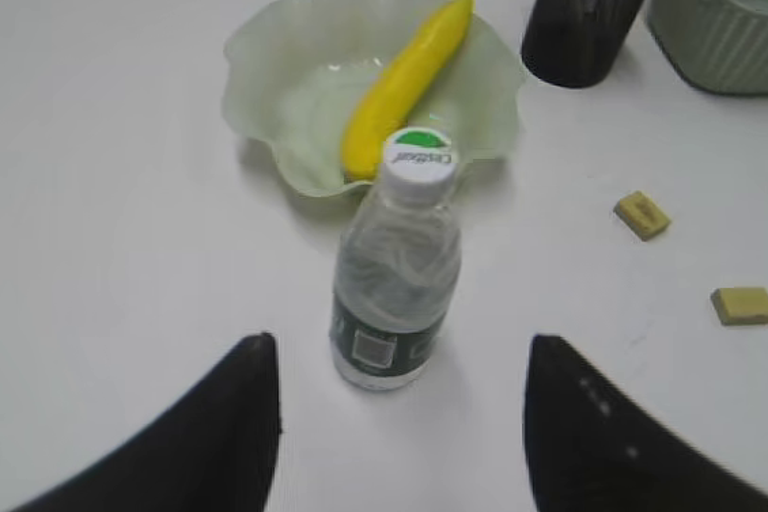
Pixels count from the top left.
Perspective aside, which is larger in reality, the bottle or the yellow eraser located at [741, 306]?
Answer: the bottle
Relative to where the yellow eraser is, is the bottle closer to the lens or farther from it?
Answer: closer
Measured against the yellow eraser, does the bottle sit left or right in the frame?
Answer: left
